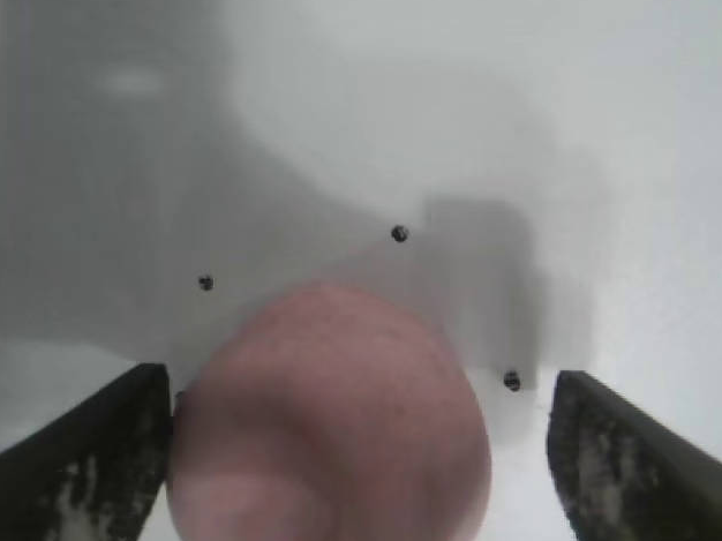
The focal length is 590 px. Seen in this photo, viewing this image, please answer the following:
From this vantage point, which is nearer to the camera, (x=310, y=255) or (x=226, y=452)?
(x=226, y=452)

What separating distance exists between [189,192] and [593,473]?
0.11 meters

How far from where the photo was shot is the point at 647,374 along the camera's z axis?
0.15m

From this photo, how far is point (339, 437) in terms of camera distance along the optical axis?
11.0 centimetres

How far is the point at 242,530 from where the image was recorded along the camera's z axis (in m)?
0.11

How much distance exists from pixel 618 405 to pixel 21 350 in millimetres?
136

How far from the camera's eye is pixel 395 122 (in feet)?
0.45

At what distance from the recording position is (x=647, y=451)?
0.09 meters

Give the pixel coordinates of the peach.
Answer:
[329, 419]

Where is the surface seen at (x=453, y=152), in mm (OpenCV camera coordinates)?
(22, -28, 138)

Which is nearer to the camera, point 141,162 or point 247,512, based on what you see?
point 247,512

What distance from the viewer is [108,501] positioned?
0.10 m

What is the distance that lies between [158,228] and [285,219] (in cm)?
3.1

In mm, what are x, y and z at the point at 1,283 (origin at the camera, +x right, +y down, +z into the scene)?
(-88, 3, 147)

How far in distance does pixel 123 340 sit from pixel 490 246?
9.2 centimetres

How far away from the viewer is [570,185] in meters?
0.14

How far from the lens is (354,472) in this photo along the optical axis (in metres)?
0.11
